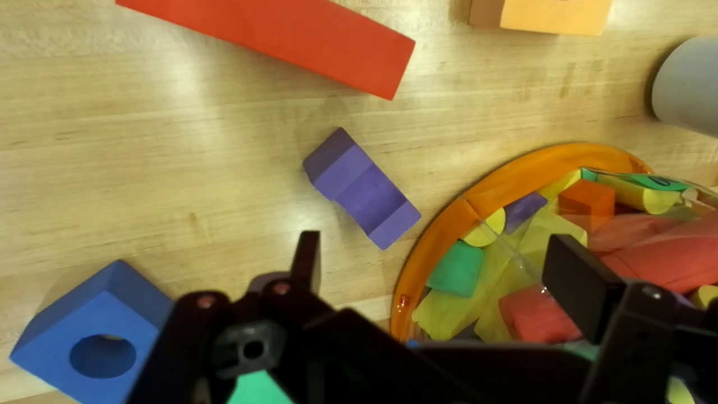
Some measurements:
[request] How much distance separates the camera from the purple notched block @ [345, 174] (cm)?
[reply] 25.7
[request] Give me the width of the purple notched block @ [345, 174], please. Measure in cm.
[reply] 3.5
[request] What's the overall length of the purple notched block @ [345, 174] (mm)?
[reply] 84
